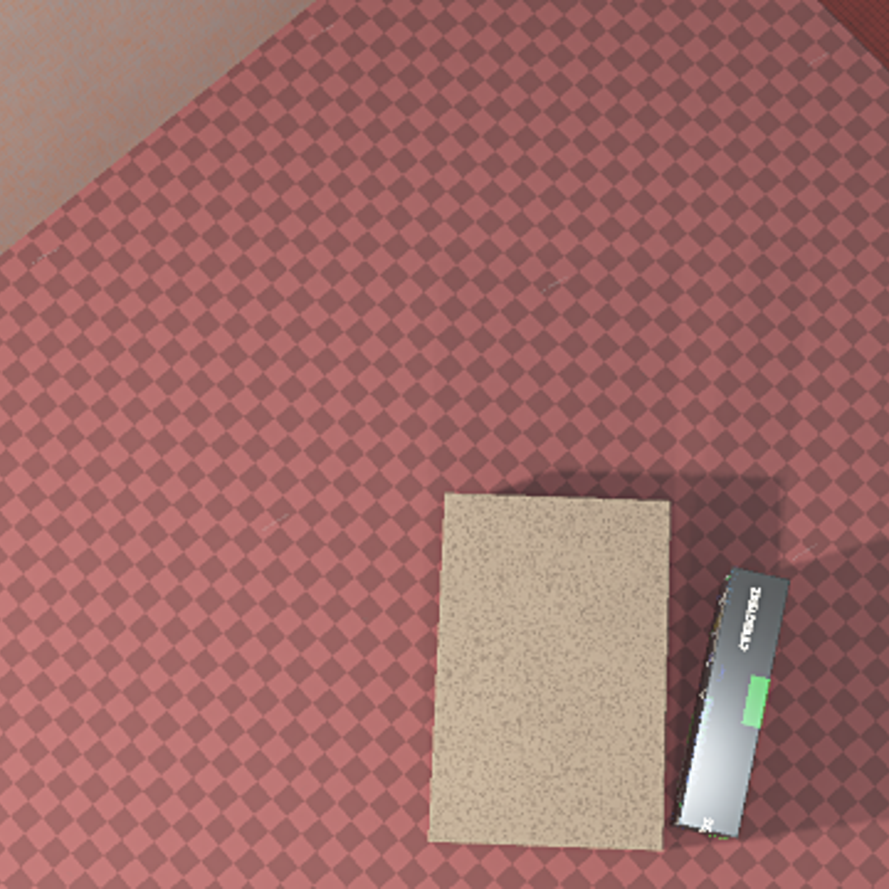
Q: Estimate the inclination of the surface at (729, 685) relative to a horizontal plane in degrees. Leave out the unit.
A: 0
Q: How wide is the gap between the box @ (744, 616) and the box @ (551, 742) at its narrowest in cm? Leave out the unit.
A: 0.7
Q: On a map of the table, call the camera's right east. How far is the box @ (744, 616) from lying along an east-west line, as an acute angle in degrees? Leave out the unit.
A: 76
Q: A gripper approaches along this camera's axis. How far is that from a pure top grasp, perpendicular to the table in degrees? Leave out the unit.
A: 13
